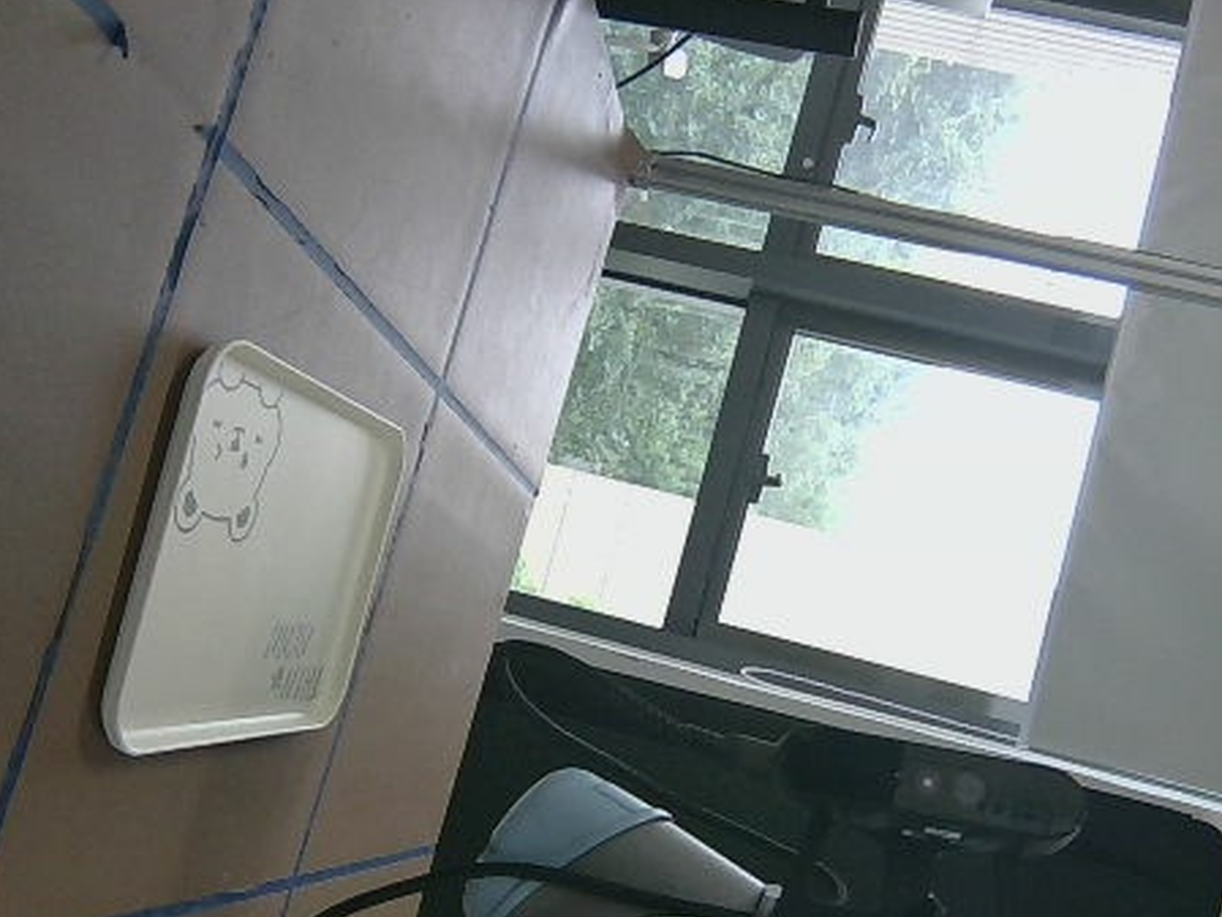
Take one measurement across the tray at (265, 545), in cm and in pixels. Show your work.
Actual span ≈ 22.2 cm
Opposite edges: (211, 742), (309, 379)
Apparent span = √((309 - 211)² + (742 - 379)²) = 376 px
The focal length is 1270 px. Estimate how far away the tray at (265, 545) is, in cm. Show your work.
Depth = focal length · actual span / apparent span = 1270 · 22.2 / 376 = 75.0 cm
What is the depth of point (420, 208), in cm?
86.9
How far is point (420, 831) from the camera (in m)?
1.266
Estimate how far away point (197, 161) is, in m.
0.591
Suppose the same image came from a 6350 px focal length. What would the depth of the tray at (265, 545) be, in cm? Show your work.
Depth = focal length · actual span / apparent span = 6350 · 22.2 / 376 = 374.9 cm
